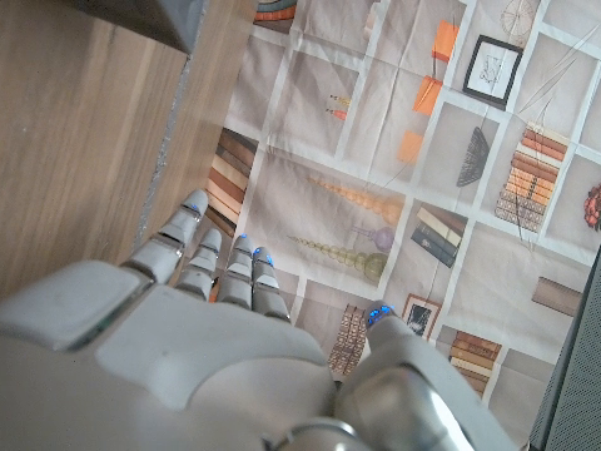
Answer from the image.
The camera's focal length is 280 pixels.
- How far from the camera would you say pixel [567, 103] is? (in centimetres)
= 63.1
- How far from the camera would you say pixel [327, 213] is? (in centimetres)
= 56.9
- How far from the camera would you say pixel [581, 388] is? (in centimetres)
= 121.5
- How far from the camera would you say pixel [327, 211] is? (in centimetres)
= 56.9
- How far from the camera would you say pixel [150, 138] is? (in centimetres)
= 23.9
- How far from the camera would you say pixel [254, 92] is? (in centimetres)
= 54.0
